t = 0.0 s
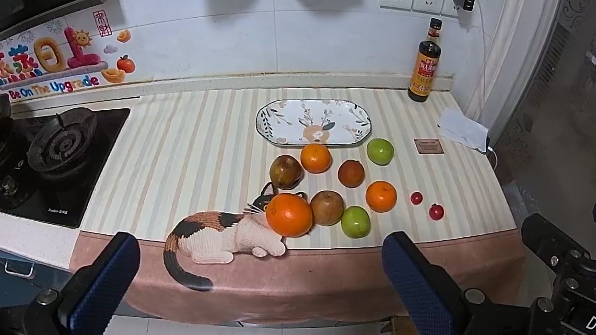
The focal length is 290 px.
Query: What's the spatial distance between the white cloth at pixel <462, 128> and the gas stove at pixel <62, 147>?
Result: approx. 42.8 in
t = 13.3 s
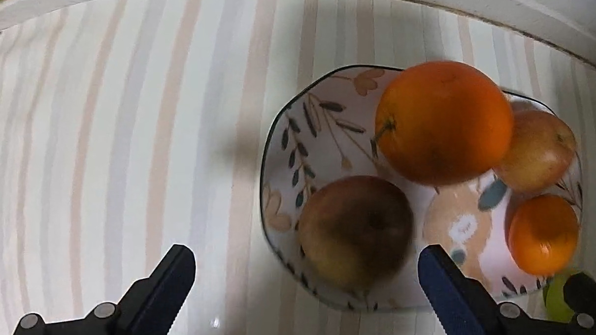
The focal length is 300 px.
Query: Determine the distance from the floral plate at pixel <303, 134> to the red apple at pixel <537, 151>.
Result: approx. 6.1 in
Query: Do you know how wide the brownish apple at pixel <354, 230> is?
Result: approx. 2.3 in
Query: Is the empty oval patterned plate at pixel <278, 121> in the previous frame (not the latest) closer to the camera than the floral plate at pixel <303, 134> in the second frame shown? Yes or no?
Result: no
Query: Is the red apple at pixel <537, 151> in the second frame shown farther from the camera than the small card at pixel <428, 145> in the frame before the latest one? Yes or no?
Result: no
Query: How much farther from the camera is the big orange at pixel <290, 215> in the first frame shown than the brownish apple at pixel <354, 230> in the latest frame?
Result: 13.5 in
